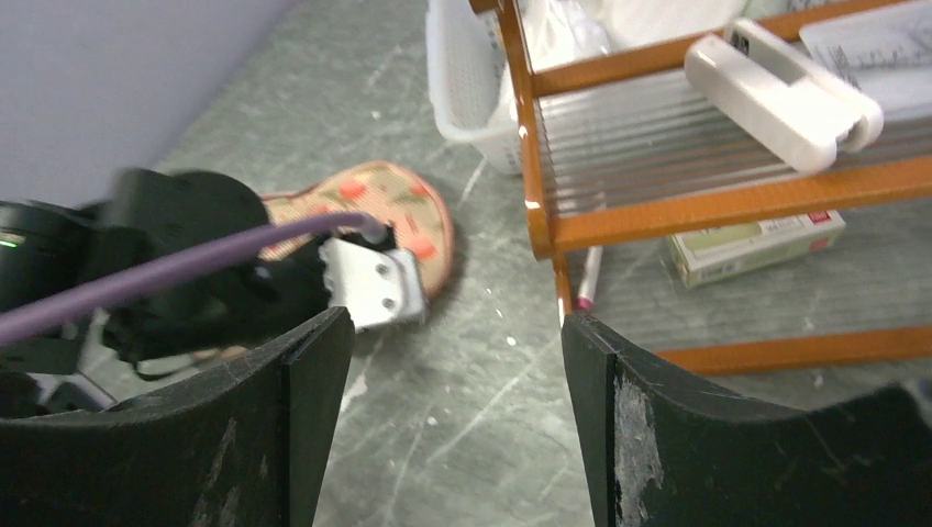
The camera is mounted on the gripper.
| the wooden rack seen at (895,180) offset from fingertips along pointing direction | 9.5 centimetres. |
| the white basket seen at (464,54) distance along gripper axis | 42.2 centimetres. |
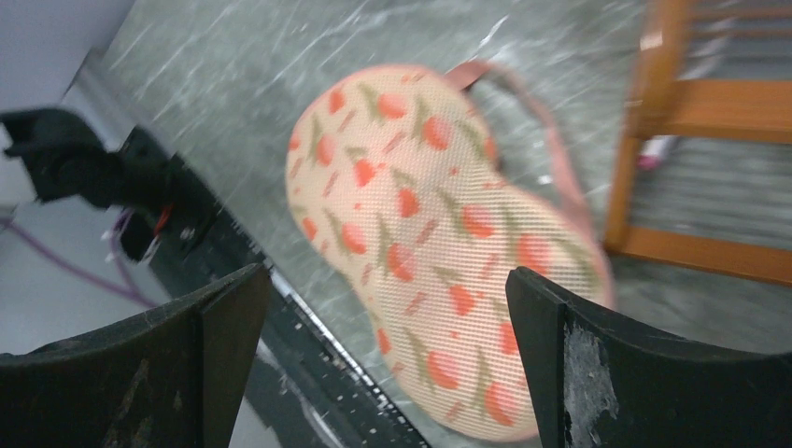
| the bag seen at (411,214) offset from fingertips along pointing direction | 11.7 centimetres. |
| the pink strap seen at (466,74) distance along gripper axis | 24.3 centimetres. |
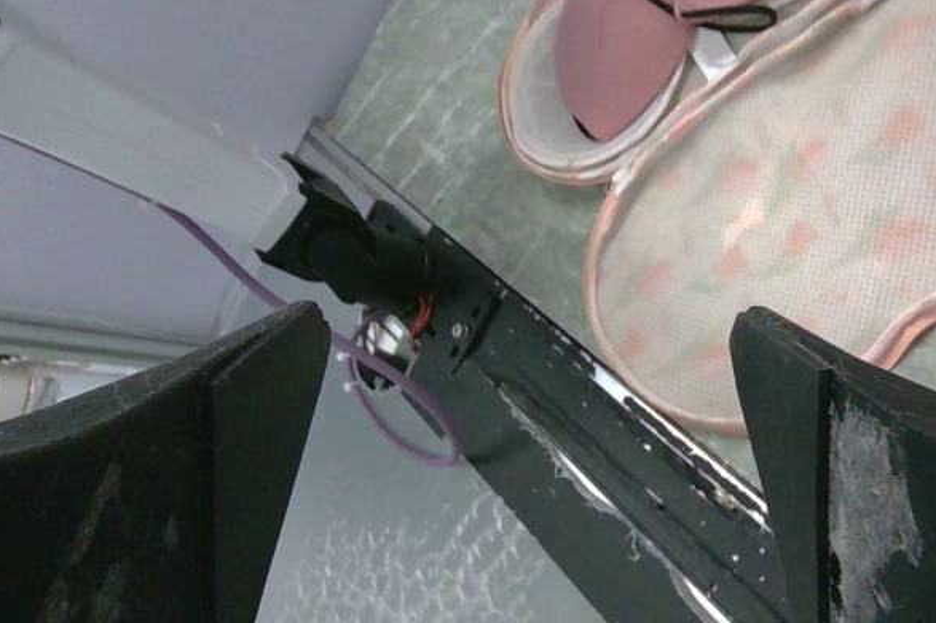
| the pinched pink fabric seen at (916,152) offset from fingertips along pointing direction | 18.5 centimetres. |
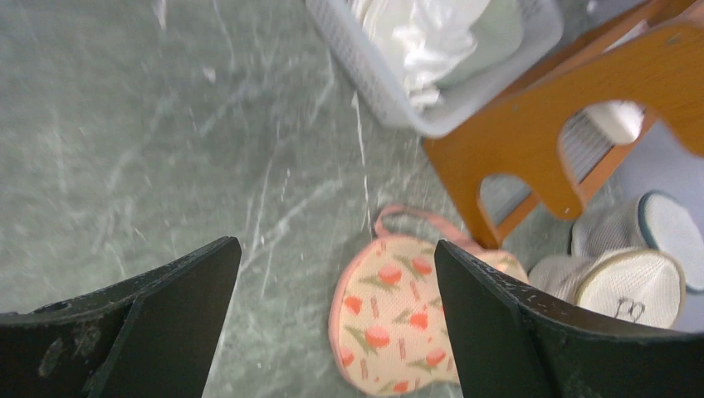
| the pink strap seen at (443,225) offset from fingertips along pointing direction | 21.0 centimetres. |
